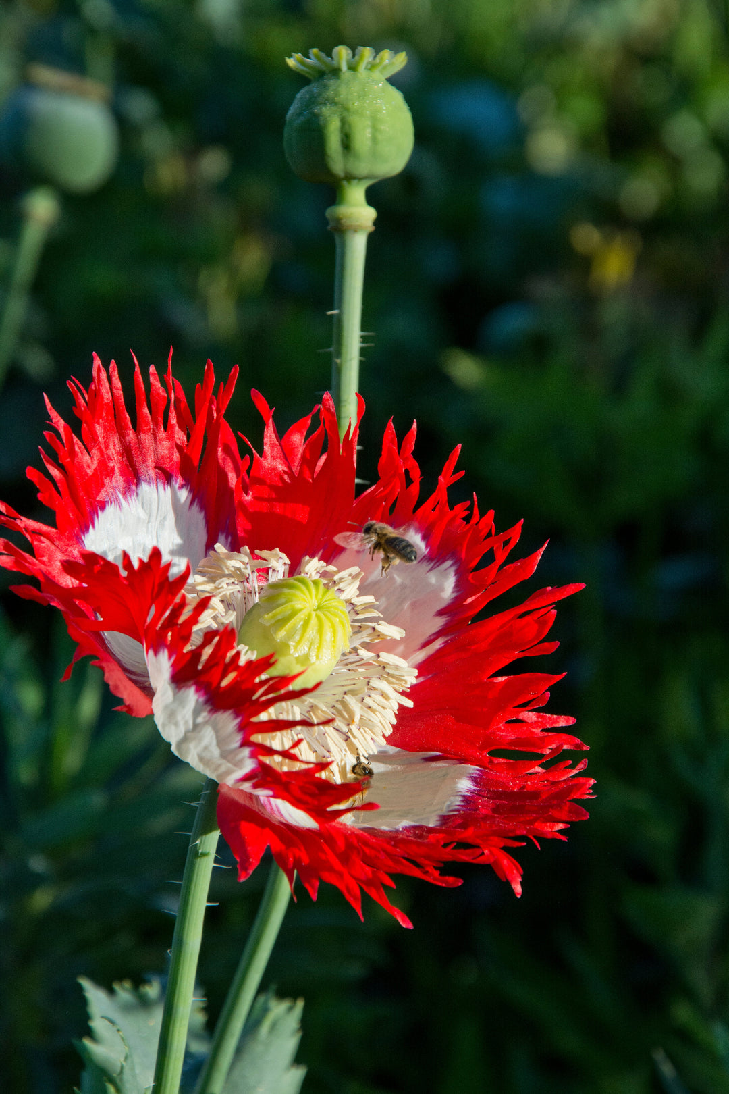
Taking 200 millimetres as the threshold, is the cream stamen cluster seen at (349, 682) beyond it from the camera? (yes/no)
Yes

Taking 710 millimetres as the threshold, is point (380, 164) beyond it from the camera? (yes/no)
No

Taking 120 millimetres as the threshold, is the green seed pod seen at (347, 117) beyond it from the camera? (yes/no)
Yes

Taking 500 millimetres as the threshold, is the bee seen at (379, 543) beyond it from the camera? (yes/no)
No

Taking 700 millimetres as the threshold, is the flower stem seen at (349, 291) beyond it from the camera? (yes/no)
No

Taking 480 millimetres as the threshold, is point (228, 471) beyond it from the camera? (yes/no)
No

